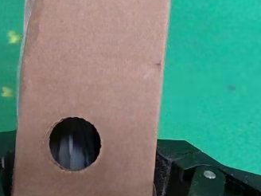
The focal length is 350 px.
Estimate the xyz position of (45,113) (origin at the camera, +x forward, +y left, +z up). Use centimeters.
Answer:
(11.8, 2.9, -0.5)

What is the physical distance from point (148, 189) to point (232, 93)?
0.30 m

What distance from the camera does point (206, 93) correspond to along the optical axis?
394 mm

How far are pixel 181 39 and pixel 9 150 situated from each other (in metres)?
0.30

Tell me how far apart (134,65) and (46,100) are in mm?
33

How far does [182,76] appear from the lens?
0.39 meters

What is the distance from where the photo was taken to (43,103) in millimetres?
118

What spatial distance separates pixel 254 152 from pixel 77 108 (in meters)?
0.33

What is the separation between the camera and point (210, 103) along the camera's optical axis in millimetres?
394

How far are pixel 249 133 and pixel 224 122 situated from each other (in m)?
0.03

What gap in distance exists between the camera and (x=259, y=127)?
41.1 centimetres

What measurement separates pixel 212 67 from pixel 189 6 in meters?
0.07

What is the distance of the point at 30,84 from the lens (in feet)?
0.39

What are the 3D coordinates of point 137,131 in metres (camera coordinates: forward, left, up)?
(0.122, -0.002, -0.011)

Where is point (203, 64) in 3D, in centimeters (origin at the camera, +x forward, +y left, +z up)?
(39.6, -7.4, 3.5)

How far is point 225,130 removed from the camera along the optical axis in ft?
1.30

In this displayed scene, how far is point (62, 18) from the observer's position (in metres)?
0.12

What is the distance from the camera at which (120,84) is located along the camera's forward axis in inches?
4.80
